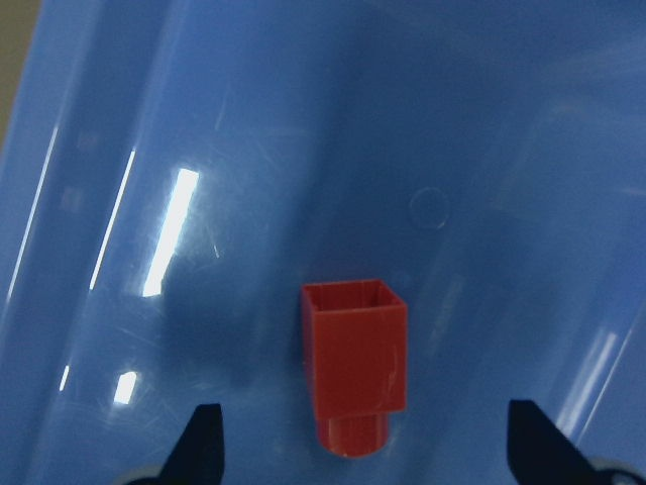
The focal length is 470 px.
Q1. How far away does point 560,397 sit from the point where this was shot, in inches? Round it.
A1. Point 560,397 sits about 8 inches away.

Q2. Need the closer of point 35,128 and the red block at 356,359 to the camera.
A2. I'd say point 35,128.

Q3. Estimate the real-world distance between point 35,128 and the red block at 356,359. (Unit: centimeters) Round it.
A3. My estimate is 11 centimeters.

